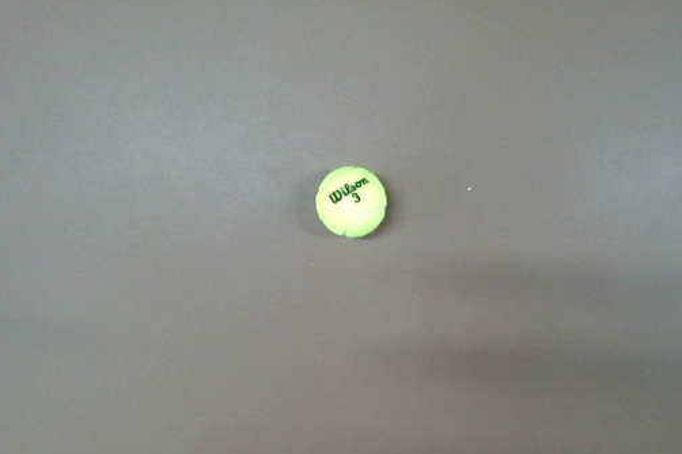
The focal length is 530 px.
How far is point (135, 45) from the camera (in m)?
0.53
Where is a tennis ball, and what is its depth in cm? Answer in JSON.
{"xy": [349, 199], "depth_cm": 49.0}
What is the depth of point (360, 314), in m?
0.57
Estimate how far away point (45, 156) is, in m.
0.54
